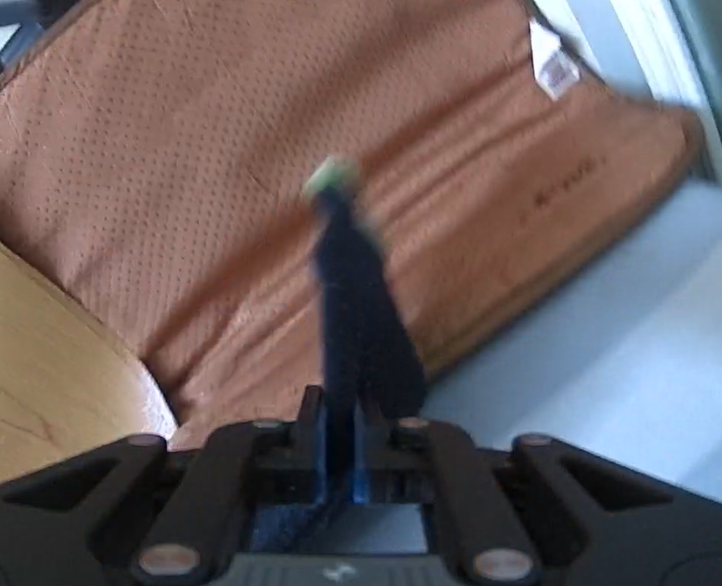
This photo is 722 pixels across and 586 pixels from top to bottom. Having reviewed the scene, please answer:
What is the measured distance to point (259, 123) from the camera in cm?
35.5

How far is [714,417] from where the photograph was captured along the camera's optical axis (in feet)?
0.49

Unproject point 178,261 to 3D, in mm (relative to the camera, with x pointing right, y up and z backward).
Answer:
(-124, 21, -371)

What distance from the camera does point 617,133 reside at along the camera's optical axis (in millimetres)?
300

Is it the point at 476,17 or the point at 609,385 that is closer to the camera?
the point at 609,385

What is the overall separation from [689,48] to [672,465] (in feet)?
0.80

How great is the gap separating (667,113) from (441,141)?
0.16m

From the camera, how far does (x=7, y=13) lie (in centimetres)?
29.4

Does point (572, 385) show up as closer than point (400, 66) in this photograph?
Yes

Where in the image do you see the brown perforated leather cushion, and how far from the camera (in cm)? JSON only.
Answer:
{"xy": [271, 81], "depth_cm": 34.9}

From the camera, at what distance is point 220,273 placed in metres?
0.38

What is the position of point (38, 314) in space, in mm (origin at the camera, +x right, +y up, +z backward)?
(-229, -17, -356)

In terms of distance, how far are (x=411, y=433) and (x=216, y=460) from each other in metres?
0.04

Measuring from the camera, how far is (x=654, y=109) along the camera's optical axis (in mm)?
298

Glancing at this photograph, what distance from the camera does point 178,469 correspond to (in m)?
0.08

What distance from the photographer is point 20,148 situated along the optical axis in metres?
0.32

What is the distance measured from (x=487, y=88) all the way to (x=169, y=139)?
22.6cm

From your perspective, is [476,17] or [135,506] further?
[476,17]
